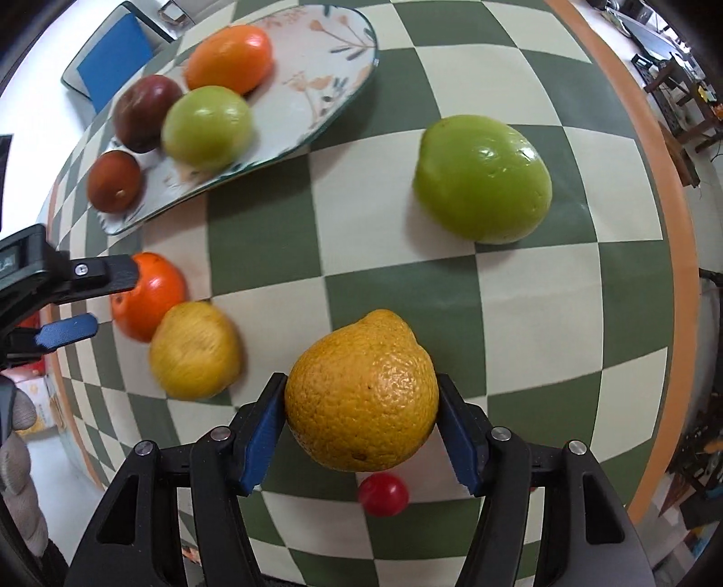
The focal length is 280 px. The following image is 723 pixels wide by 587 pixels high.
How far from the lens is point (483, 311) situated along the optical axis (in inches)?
5.17

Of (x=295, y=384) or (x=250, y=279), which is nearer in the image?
(x=295, y=384)

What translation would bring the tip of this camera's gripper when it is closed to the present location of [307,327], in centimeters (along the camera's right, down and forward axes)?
(-3.0, -2.5, 2.2)

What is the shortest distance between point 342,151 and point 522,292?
0.124 metres

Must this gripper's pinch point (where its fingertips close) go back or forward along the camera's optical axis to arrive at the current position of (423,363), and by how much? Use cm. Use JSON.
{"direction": "back", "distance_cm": 3.3}

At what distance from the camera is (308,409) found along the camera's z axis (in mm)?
86

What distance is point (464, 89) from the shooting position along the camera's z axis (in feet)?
0.397

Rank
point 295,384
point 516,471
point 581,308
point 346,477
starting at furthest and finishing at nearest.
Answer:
point 346,477, point 581,308, point 295,384, point 516,471

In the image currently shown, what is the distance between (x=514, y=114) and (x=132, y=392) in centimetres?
38.4

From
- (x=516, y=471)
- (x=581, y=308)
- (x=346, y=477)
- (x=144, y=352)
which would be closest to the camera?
(x=516, y=471)

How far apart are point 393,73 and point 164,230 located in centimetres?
19.9

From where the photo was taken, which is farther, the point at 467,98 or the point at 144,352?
the point at 144,352

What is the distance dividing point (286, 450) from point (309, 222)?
0.470 feet

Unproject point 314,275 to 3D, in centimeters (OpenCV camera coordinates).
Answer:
(-2.4, -1.7, 14.8)

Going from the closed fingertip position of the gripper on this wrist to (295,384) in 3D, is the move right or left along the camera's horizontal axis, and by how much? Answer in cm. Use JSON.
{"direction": "left", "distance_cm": 2.3}

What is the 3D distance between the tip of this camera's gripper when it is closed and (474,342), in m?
0.061

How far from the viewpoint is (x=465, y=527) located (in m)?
0.139

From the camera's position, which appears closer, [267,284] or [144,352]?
[267,284]

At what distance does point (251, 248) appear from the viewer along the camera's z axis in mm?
156

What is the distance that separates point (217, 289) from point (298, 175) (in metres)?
0.088

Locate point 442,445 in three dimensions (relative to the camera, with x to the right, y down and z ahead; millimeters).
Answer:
(48, 79, 140)

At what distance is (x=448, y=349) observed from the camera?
136 millimetres

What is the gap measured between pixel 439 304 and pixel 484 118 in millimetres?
90

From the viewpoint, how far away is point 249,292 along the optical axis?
0.518 feet

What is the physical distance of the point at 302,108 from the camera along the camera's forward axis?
0.439ft

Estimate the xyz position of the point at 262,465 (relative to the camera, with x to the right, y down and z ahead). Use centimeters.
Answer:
(-3.0, 4.9, 7.3)

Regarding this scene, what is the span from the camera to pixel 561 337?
122 mm
